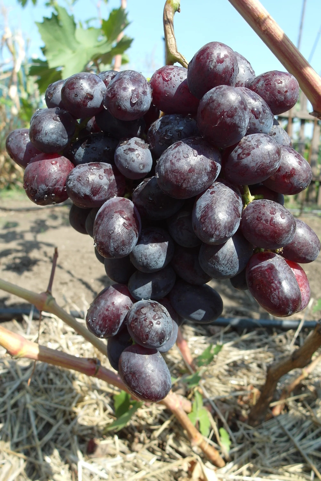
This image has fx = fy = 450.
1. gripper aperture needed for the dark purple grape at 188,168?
2.6cm
